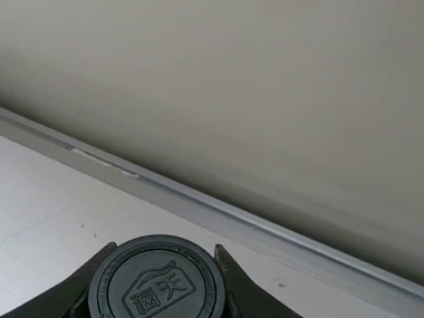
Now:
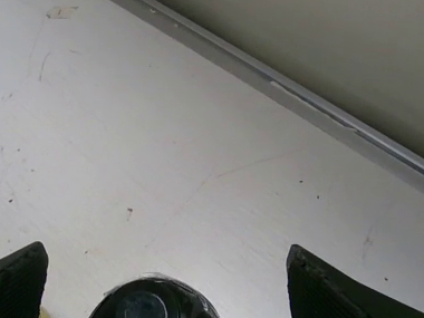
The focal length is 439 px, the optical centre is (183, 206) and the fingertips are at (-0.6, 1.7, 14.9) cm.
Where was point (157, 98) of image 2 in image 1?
out of view
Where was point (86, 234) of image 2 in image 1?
out of view
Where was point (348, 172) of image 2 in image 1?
[122, 211]
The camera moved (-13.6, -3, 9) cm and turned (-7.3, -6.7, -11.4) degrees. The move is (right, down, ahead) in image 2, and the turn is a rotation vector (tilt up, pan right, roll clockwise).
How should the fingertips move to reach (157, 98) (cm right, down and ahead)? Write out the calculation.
Match in image 1: out of view, so can't triangulate
Depth ≈ 39.2 cm
Right of the camera = (x − centre x) × depth / focal length = (157 − 183) × 39.2 / 439 = -2.3 cm
Down from the camera = (y − centre y) × depth / focal length = (98 − 206) × 39.2 / 439 = -9.6 cm
From the fingertips = (right, down, depth) − fingertips = (-2.3, -9.6, 39.2) − (-0.6, 1.7, 14.9) = (-1.7, -11.3, 24.3) cm
Is that point where the fingertips would close? no
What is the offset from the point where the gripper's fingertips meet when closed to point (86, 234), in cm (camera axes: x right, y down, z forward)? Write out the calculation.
Match in image 1: out of view, so can't triangulate
Depth ≈ 31.7 cm
Right of the camera = (x − centre x) × depth / focal length = (86 − 183) × 31.7 / 439 = -7.0 cm
Down from the camera = (y − centre y) × depth / focal length = (234 − 206) × 31.7 / 439 = 2.0 cm
From the fingertips = (right, down, depth) − fingertips = (-7.0, 2.0, 31.7) − (-0.6, 1.7, 14.9) = (-6.4, 0.3, 16.8) cm
Is that point where the fingertips would close? no
